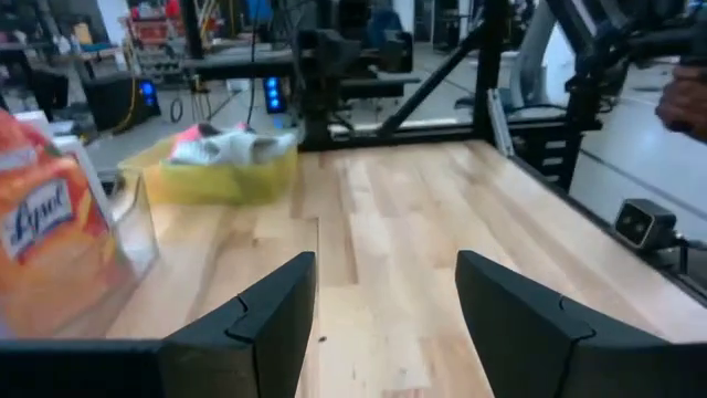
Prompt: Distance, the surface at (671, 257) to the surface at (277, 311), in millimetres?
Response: Around 473 mm.

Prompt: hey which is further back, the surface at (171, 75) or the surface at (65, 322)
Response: The surface at (171, 75).

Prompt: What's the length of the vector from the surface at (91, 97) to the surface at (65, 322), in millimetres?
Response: Around 4647 mm.

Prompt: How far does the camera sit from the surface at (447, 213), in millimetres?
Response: Around 508 mm.

